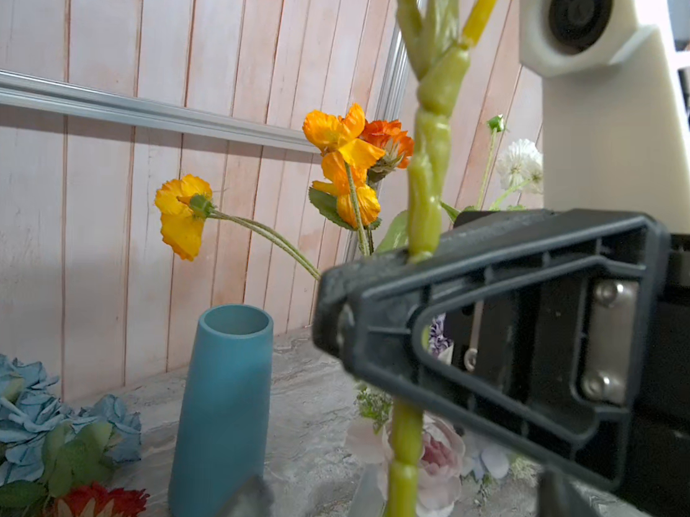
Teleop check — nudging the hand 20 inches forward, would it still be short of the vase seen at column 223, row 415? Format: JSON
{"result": false}
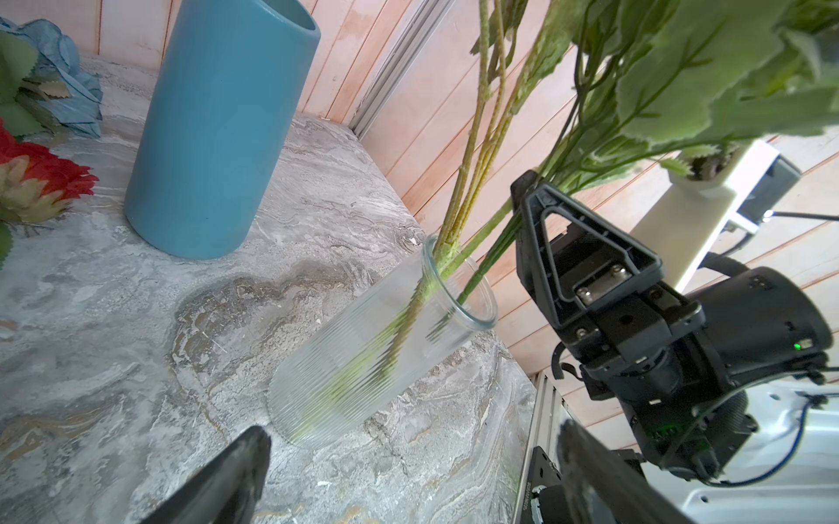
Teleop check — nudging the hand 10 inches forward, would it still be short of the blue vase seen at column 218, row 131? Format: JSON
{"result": false}
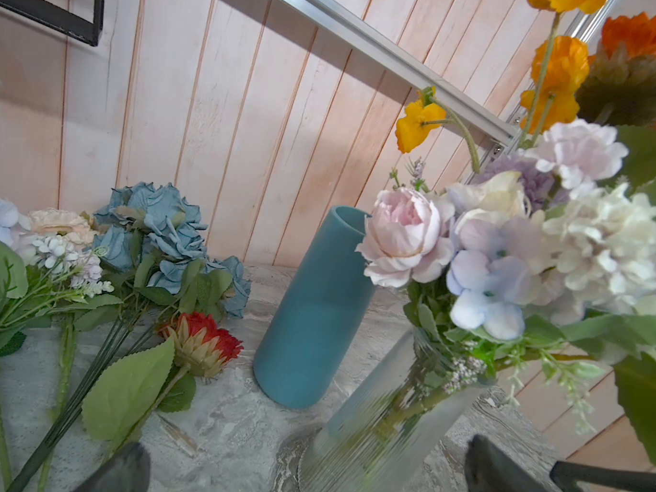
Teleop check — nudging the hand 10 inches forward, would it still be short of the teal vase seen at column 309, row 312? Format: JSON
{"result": false}
